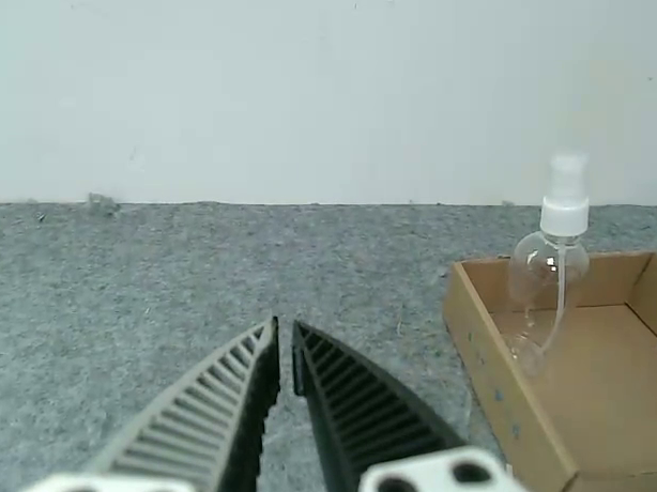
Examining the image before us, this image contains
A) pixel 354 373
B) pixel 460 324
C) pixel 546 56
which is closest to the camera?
pixel 354 373

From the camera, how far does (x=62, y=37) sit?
1.732ft

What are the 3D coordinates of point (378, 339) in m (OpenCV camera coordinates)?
(0.044, 0.083, 0.429)

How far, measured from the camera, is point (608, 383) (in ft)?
1.200

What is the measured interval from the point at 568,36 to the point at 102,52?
50.0cm

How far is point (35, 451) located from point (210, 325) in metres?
0.157

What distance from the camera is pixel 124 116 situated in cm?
57.3

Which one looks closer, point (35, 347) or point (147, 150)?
point (35, 347)

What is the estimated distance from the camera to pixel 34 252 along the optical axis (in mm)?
510

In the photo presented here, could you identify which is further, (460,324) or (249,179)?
(249,179)

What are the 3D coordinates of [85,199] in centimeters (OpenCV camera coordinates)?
(-31.5, -6.0, 63.0)

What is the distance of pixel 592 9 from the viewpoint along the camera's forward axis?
488 millimetres

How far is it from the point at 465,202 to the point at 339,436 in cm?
56.5

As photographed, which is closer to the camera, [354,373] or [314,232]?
[354,373]

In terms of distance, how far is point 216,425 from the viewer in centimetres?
9.0

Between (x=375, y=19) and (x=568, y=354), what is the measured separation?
374 millimetres

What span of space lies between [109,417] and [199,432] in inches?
12.31

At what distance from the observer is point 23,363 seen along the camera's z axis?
39.7 centimetres

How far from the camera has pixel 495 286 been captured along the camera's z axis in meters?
0.419

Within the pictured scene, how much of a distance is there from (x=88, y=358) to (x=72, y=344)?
25 mm

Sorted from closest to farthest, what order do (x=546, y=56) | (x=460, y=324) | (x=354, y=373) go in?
1. (x=354, y=373)
2. (x=460, y=324)
3. (x=546, y=56)

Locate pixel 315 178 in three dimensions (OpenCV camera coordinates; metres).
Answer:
(-0.017, -0.086, 0.610)

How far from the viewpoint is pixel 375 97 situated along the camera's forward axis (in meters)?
0.555
